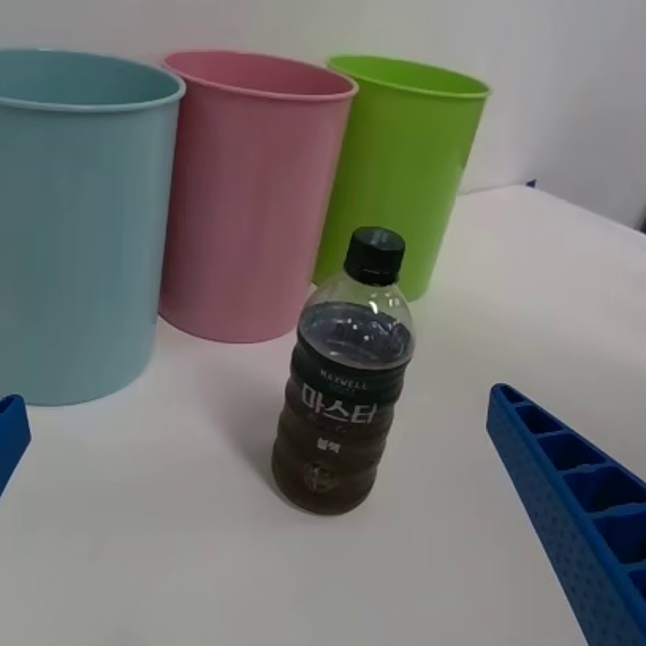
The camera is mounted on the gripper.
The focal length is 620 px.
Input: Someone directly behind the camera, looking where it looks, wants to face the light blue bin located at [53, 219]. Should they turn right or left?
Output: left
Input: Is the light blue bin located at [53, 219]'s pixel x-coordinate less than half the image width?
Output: yes
